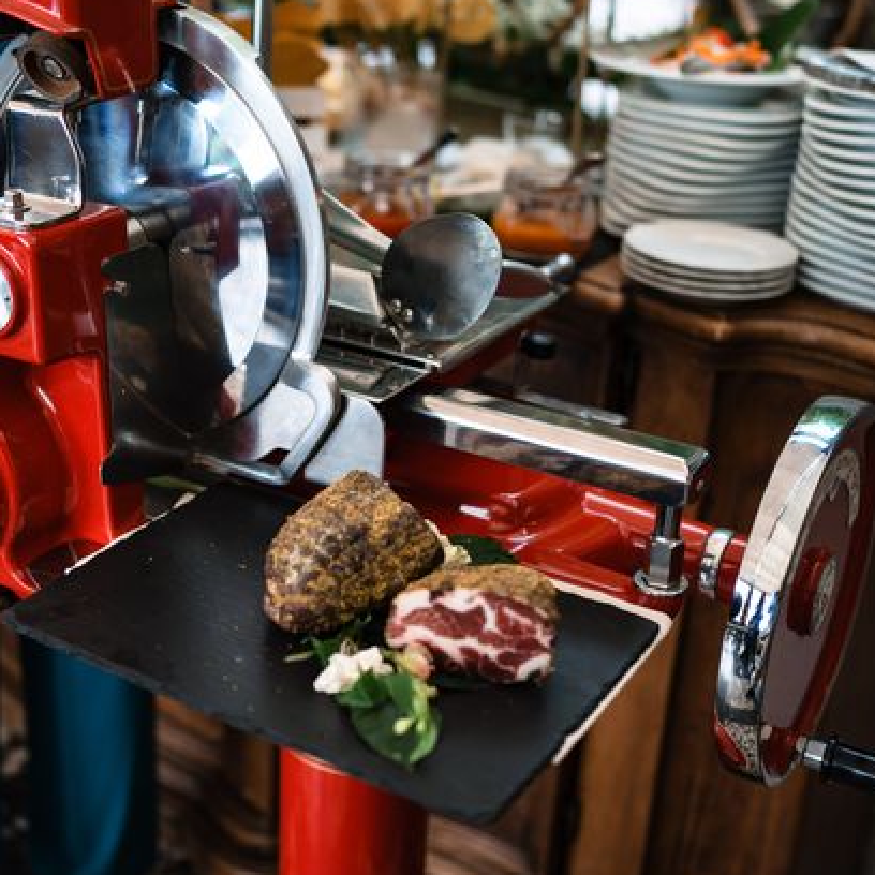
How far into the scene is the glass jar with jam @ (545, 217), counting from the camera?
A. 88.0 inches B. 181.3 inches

A

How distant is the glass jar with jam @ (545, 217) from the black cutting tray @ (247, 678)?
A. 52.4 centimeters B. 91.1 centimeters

B

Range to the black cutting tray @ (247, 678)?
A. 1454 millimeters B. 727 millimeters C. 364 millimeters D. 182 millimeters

A

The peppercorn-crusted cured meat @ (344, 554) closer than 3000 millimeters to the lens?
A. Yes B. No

A

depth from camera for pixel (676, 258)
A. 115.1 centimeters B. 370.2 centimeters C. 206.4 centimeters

C

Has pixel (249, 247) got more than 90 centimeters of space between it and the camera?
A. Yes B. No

A

